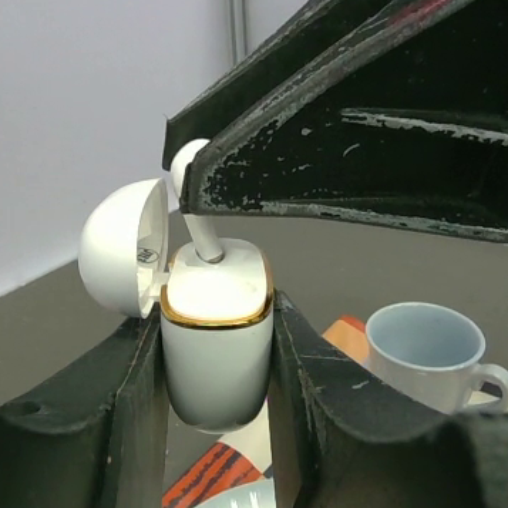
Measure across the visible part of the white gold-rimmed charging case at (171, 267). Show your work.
True size ≈ 5.2 cm
Edge pixels: (117, 192), (264, 395)
Apparent size = √((264 − 117)² + (395 − 192)²) = 251 px
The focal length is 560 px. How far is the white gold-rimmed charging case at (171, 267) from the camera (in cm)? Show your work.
Distance from the camera = focal length × true size ÷ apparent size = 560 × 5.2 ÷ 251 = 11.6 cm
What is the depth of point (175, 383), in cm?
10.9
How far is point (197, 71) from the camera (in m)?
0.927
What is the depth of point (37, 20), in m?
0.697
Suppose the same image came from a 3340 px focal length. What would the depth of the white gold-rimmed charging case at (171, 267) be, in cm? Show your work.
Distance from the camera = focal length × true size ÷ apparent size = 3340 × 5.2 ÷ 251 = 69.2 cm
